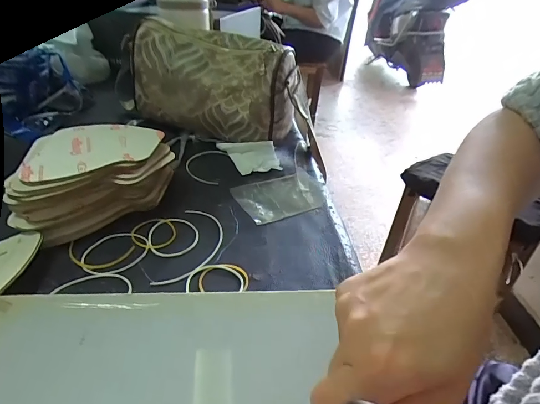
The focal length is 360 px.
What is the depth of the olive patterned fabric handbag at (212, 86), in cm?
52.2
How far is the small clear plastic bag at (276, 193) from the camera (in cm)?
45.0
